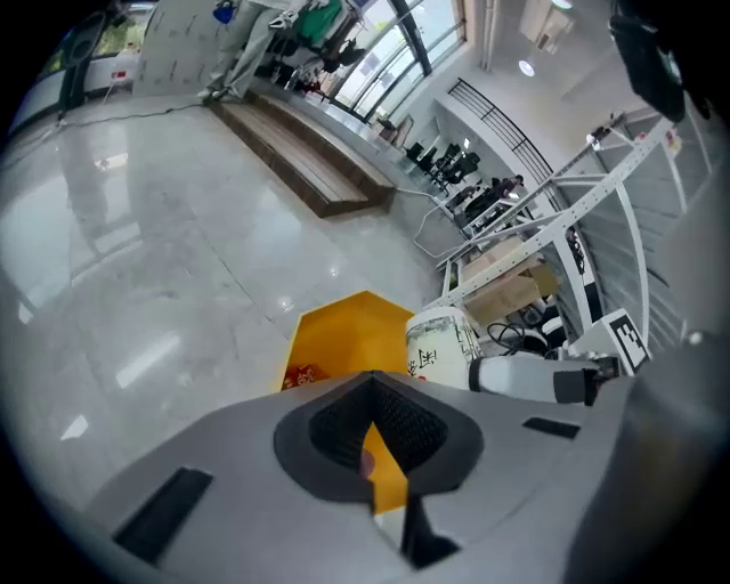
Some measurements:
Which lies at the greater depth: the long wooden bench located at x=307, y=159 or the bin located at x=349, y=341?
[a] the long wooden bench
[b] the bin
[a] the long wooden bench
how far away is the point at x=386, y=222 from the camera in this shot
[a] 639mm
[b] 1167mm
[b] 1167mm
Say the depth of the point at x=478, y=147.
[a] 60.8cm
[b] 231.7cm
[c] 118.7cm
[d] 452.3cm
[d] 452.3cm
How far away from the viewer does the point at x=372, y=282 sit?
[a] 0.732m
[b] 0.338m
[a] 0.732m
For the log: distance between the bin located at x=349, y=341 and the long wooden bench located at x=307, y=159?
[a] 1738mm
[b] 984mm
[b] 984mm
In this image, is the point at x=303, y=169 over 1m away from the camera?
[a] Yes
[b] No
[b] No
